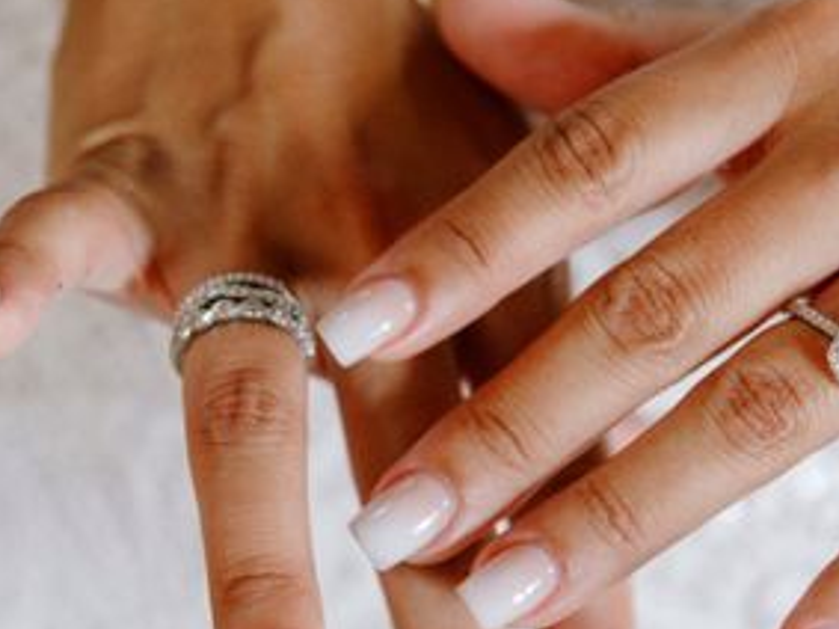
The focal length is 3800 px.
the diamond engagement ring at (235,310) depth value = 53.3 cm
